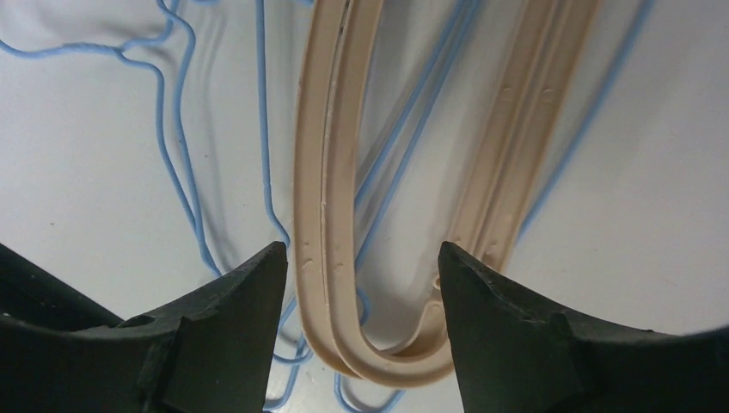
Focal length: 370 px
Q: Could you check which is nearer to the camera, pixel x=178, y=274 or pixel x=156, y=370?
A: Pixel x=156, y=370.
Q: Is pixel x=64, y=326 nearer the camera than pixel x=627, y=289 is?
A: Nope.
Q: Looking from the camera, how much further away is pixel x=407, y=81 than pixel x=560, y=391 in meters?
A: Roughly 0.144 m.
Q: So how far away from us is pixel x=653, y=323 in this picture in meters?
A: Roughly 0.196 m.
Q: Please determine how far apart pixel x=407, y=81 and pixel x=156, y=370 are. I need it in meters.
A: Roughly 0.184 m.
